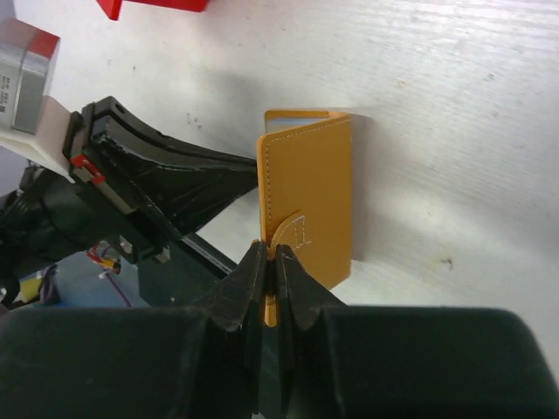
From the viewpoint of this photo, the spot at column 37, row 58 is 15.4 centimetres away.
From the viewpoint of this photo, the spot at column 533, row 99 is 15.5 centimetres away.
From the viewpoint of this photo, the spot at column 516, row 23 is 15.1 centimetres away.
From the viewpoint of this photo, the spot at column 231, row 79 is 27.2 centimetres away.
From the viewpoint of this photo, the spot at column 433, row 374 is 3.0 centimetres away.
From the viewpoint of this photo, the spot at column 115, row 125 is 20.3 centimetres away.
